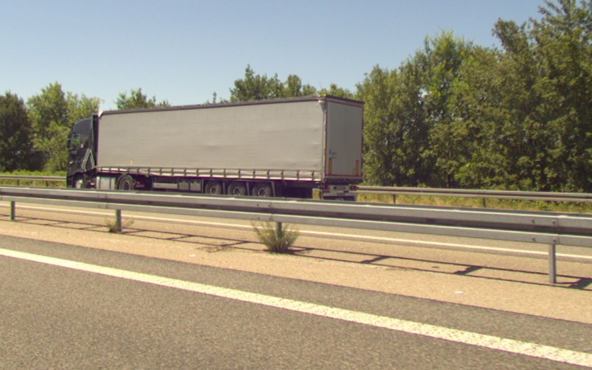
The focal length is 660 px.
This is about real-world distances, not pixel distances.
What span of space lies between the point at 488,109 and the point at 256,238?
821 inches

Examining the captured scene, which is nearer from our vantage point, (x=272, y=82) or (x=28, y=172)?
(x=272, y=82)

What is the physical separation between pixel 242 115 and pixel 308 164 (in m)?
3.82

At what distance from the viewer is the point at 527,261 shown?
8.92 meters

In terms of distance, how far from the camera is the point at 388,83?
3420 centimetres

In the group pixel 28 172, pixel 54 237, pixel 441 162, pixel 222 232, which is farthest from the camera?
pixel 28 172

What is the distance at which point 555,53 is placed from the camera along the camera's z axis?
2774 cm

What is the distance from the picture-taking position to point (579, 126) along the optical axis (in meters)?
27.0

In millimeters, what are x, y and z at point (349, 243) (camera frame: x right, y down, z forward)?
(855, 911, 10915)

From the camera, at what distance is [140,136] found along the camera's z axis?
29805 mm

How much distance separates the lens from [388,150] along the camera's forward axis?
929 inches

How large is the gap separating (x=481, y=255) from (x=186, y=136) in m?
20.0

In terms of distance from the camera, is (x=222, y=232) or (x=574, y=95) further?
(x=574, y=95)

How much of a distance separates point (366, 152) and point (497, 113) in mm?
9749

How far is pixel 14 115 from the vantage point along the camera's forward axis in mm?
59549

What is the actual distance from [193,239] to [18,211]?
8406 millimetres

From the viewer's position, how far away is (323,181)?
24.0 meters

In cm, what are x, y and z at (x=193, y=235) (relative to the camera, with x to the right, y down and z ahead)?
(-183, 86, 1172)

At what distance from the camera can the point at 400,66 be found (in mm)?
35925

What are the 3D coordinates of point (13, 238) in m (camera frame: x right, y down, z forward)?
(-4.94, 0.91, 11.32)

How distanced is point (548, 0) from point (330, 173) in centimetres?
1177

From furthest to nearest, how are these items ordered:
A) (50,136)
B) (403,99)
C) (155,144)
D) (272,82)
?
(50,136) > (272,82) > (155,144) > (403,99)
